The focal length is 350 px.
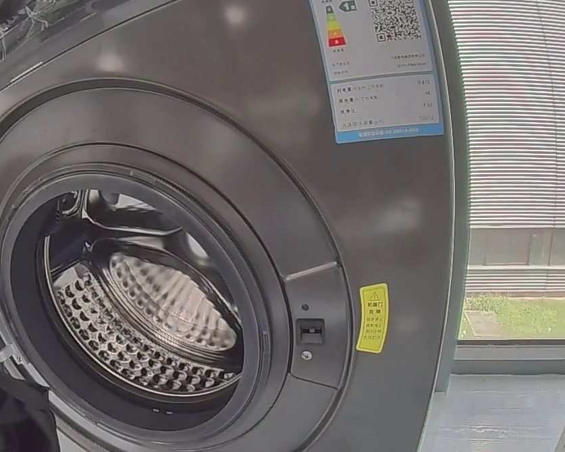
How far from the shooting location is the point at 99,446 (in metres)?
0.36

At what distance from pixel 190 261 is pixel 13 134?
0.37m

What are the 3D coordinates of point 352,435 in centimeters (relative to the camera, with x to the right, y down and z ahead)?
(7.3, 17.8, 28.7)

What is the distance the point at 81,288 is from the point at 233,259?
0.33m

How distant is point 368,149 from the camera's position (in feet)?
0.76

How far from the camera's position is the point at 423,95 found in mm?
218

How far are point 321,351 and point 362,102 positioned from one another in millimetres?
179

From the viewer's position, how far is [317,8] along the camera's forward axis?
0.694 feet

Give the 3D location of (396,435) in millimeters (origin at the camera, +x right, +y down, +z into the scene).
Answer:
(110, 171, 280)

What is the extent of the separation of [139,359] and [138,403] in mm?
83

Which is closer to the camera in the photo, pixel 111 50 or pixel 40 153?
pixel 111 50

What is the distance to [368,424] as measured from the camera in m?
0.28

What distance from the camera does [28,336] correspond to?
13.10 inches

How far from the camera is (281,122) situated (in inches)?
9.20

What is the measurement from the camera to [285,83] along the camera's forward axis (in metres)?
0.23

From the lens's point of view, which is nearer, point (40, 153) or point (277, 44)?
point (277, 44)

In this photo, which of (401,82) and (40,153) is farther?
(40,153)

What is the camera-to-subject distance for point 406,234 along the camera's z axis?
24.1 cm

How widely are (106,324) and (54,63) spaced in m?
0.38

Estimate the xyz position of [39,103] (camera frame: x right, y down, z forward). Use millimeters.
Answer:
(-192, -116, 250)

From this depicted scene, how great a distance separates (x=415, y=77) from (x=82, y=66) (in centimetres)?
22.6

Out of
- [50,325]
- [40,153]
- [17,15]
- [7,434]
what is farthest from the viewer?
[50,325]

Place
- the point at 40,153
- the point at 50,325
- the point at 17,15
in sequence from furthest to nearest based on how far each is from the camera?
the point at 50,325
the point at 40,153
the point at 17,15
